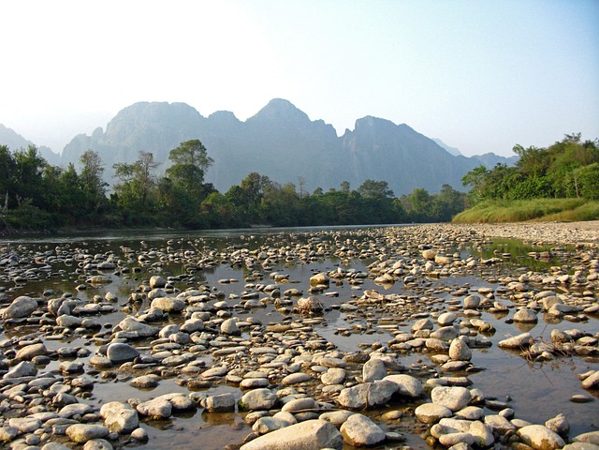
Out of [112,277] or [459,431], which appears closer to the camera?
[459,431]

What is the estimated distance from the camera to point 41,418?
3471 millimetres

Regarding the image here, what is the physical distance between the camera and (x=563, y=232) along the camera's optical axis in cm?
2567

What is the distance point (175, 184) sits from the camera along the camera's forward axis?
79.6 meters

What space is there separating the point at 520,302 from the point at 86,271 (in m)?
12.3

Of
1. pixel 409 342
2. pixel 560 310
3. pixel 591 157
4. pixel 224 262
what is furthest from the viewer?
pixel 591 157

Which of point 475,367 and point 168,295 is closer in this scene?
point 475,367

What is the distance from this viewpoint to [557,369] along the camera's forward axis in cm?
439

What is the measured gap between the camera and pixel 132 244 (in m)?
27.5

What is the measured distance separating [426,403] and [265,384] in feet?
4.97

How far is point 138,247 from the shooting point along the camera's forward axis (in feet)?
78.7

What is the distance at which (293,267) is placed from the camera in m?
14.0

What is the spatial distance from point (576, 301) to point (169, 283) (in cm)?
858

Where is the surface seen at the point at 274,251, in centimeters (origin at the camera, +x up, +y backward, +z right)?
(-123, -1953, -114)

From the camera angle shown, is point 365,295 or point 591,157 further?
point 591,157

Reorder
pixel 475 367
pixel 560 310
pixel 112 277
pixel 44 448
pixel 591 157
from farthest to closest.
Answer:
pixel 591 157, pixel 112 277, pixel 560 310, pixel 475 367, pixel 44 448

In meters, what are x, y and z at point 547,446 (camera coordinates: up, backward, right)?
(-1.50, -2.88, 1.69)

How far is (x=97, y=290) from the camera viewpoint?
10148 millimetres

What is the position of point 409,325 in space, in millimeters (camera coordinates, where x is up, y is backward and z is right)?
(-1507, -6336, 1647)

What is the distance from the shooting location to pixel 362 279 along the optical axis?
10.9 meters

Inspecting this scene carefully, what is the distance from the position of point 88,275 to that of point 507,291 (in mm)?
11312

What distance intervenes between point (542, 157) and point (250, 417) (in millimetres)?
79816

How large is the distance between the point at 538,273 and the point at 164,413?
33.2ft
